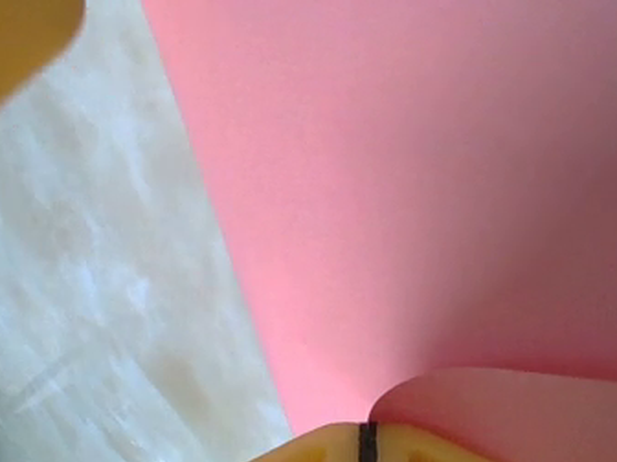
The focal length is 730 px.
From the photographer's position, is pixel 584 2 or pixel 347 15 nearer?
pixel 584 2

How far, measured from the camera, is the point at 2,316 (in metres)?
0.27

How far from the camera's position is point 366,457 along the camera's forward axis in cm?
8.2

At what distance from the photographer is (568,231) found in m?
0.07

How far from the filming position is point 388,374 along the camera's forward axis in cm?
10.4

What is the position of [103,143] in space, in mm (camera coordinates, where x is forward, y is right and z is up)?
(150, -41, 18)

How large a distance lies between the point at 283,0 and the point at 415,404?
0.06 metres

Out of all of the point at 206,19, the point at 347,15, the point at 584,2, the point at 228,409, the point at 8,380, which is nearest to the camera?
the point at 584,2

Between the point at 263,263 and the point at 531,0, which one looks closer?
the point at 531,0

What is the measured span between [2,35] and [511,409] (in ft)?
0.22

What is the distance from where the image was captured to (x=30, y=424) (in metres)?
0.31

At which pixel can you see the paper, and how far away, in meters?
(549,74), 0.067 meters

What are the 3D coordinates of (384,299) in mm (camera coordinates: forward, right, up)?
(99, 11, -9)

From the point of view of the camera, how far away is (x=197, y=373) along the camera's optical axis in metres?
0.16

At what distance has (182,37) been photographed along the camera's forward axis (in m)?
0.11

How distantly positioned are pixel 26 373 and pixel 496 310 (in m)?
0.23

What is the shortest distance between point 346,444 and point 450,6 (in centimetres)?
5.0

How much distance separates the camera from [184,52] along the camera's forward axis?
0.11 metres
